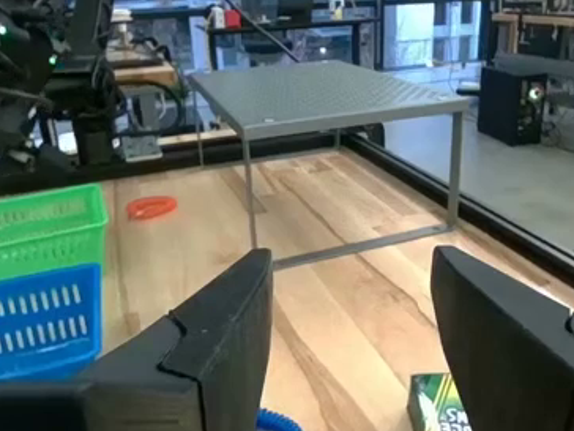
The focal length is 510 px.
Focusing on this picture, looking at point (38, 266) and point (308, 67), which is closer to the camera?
point (38, 266)

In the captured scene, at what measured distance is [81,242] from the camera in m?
0.453

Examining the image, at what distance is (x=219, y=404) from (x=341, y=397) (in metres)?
0.278

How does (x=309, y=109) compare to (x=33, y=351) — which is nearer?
(x=33, y=351)

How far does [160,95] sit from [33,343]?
4.825 feet

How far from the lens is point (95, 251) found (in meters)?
0.465

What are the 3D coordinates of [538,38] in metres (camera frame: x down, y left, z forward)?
(-1.233, -1.758, 3.428)

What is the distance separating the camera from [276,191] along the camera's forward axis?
0.650 meters

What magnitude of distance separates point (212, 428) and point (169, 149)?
2.438 ft

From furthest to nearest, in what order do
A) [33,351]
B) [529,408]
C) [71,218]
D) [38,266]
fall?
[71,218] → [38,266] → [33,351] → [529,408]

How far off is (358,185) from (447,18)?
449.5 cm

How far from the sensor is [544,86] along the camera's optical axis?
3299 mm

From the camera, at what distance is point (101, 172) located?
2.358 feet

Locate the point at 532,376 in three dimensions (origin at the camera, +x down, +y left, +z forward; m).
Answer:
(0.022, -0.033, 0.069)

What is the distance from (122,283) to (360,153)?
423 millimetres

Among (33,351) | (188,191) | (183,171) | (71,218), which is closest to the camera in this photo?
(33,351)

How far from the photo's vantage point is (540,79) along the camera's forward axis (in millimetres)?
3276

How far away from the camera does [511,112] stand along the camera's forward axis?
11.050 feet

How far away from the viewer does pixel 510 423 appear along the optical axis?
76mm

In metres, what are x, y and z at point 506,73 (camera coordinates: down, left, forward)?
(-0.960, -1.489, 3.347)

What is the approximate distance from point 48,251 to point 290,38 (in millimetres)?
4393

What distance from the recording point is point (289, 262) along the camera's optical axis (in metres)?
0.486

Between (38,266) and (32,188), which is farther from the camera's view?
(32,188)
